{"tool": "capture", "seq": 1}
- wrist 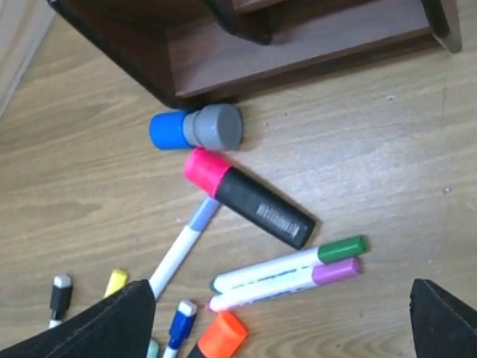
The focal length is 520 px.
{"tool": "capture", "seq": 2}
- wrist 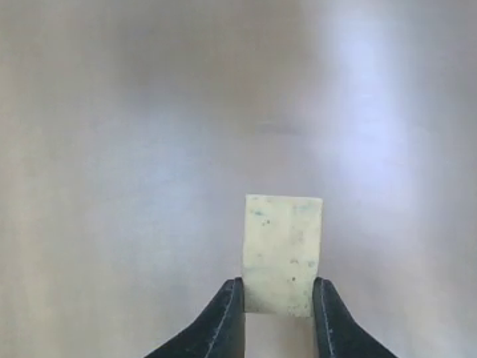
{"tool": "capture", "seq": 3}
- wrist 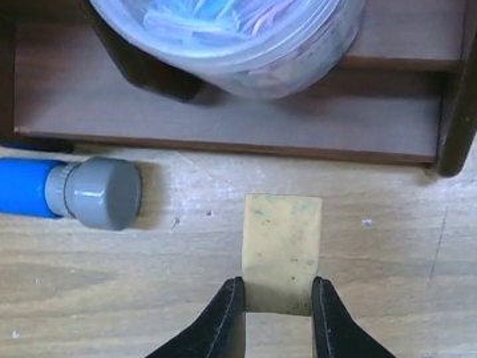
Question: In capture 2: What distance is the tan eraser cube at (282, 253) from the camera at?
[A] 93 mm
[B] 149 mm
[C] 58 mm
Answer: [B]

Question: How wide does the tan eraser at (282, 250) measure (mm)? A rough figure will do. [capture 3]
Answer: 22 mm

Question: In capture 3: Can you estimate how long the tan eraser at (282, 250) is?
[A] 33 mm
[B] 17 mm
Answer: [A]

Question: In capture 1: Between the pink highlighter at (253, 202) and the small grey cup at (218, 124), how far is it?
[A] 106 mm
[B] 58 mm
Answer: [B]

